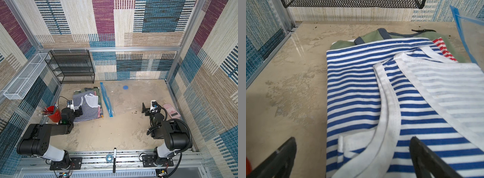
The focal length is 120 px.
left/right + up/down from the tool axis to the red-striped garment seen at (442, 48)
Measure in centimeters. Right: 16.0cm / up: 3.7cm
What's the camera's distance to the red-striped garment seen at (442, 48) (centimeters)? Around 20.7cm
